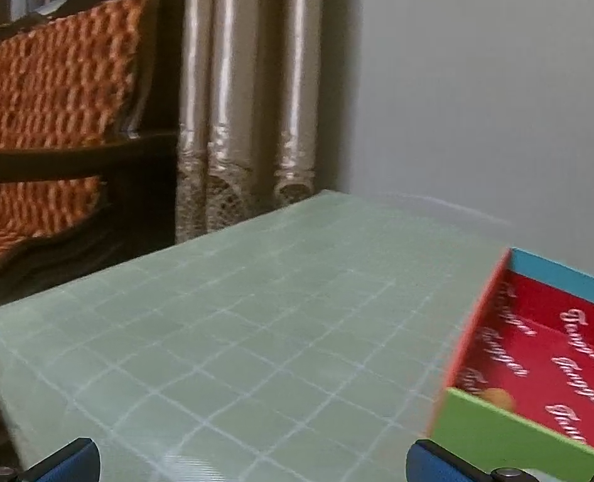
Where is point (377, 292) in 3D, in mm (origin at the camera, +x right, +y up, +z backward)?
(67, -41, -387)

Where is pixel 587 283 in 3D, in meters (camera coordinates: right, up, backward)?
(0.239, -0.023, -0.333)

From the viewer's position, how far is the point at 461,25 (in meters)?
0.600

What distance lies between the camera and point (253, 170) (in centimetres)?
71.0

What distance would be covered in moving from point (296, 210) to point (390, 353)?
0.322 meters

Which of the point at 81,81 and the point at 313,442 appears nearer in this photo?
the point at 313,442

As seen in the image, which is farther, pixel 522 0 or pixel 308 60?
pixel 308 60

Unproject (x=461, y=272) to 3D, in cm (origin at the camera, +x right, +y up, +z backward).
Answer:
(16.5, -2.7, -45.3)

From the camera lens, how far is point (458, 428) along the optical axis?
0.566 feet

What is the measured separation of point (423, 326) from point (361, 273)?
9.5 centimetres

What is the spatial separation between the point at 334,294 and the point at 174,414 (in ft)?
0.604

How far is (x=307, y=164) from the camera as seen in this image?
0.725 metres

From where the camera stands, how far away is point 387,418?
23.5cm

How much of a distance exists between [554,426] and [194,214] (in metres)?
0.593

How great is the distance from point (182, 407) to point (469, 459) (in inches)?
5.66

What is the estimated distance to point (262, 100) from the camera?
0.696 meters

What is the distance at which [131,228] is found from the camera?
0.766 metres

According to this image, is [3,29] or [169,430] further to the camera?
[3,29]

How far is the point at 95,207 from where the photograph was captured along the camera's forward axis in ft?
2.489

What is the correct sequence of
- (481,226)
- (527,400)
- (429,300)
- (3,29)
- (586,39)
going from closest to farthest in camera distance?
(527,400), (429,300), (586,39), (481,226), (3,29)

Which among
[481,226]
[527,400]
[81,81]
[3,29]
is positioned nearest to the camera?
[527,400]

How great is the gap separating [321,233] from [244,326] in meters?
0.218

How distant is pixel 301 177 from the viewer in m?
0.728
